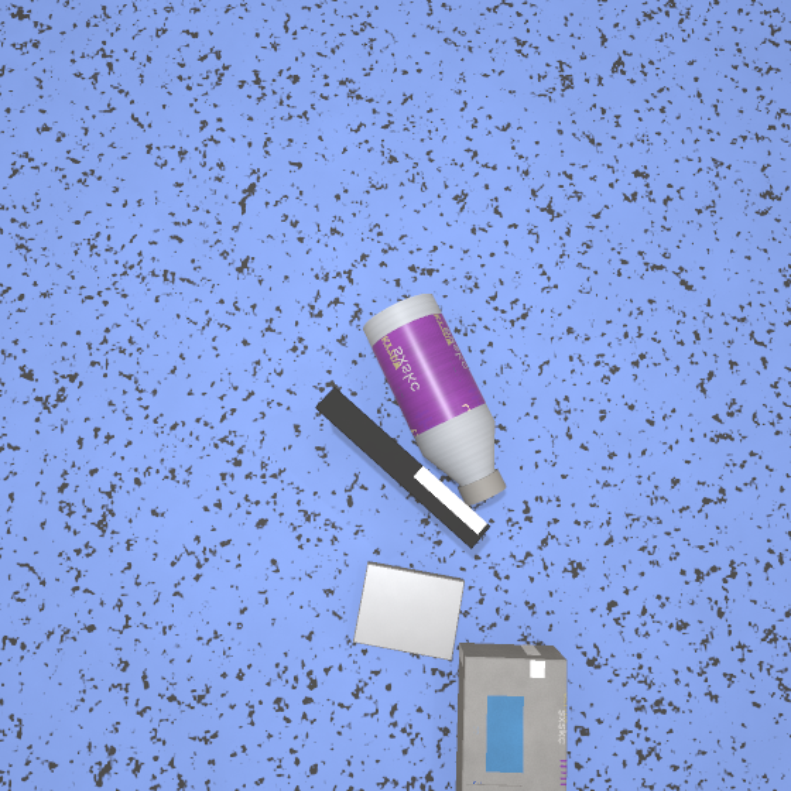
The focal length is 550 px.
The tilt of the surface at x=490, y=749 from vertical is 90°.
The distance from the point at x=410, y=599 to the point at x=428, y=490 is 102mm.
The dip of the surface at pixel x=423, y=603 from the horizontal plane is 0°.
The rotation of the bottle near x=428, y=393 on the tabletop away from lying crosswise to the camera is 65°.
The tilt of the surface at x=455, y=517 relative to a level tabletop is 0°.
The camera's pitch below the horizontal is 83°.
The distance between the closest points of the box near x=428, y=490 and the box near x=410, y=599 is 30mm.
